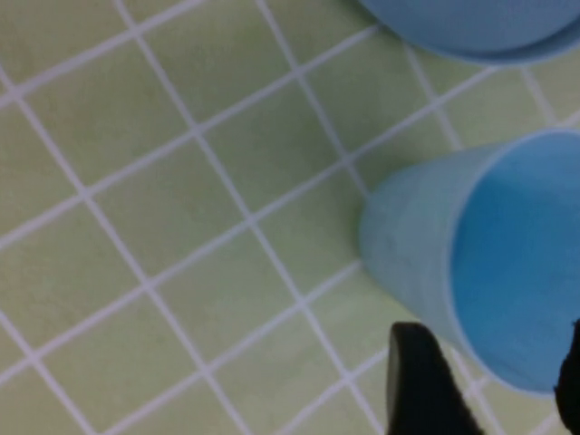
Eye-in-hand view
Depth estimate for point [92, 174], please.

212 mm.

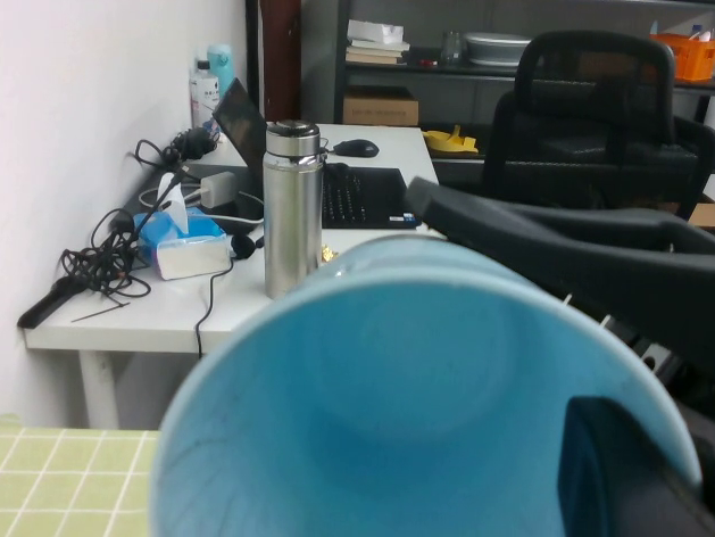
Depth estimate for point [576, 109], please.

1562 mm.

